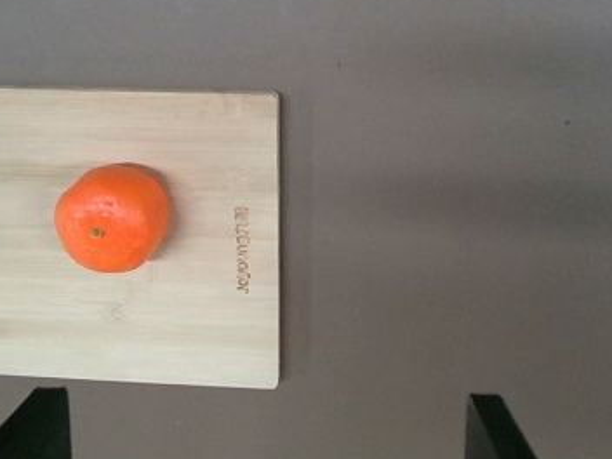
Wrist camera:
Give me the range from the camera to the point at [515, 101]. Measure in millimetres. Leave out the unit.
471

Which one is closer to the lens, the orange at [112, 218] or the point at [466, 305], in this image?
orange at [112, 218]

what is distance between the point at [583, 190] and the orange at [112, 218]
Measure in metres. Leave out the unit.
0.335

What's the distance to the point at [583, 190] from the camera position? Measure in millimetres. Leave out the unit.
491

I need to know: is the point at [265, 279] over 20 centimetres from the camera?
Yes

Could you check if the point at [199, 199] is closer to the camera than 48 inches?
Yes

